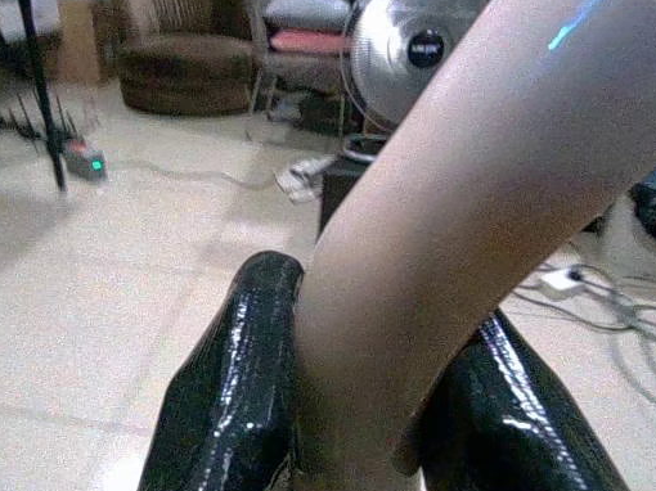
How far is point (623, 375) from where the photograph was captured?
1.144 meters

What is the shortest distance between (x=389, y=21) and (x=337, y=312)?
129.9cm

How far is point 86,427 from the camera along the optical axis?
2.985 ft

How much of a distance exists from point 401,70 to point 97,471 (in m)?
1.060

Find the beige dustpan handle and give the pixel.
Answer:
[472, 180]

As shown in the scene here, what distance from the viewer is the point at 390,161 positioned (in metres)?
0.063

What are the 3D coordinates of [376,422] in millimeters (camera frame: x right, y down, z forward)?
(6, 23, 68)

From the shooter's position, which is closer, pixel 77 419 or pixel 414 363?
pixel 414 363

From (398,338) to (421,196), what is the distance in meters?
0.017

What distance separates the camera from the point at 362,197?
6.4cm

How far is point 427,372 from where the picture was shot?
65mm

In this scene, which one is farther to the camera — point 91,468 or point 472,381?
point 91,468

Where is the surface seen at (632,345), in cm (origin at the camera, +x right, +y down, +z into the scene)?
(69.7, 22.8, 122.8)

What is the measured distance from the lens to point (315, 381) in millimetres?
68

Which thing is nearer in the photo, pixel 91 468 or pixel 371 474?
pixel 371 474

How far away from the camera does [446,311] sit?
6.1cm

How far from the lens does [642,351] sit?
3.985 ft

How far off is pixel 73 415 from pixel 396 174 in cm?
103.1
